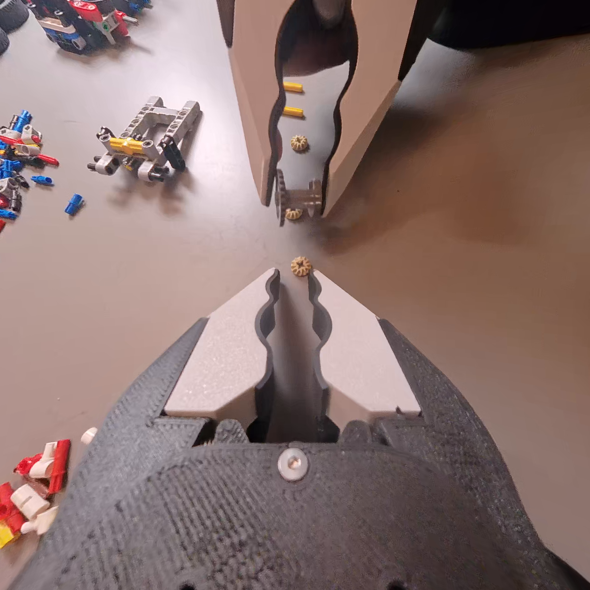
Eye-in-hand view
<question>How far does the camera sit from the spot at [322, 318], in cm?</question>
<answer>10.2cm.</answer>
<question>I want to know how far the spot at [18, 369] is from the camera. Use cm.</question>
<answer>15.1cm.</answer>
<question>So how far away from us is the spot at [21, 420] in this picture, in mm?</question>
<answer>142mm.</answer>
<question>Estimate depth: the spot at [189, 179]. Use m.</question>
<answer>0.185m.</answer>
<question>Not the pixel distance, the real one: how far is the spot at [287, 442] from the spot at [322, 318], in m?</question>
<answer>0.079m.</answer>
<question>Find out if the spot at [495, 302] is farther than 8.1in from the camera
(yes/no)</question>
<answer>No.</answer>
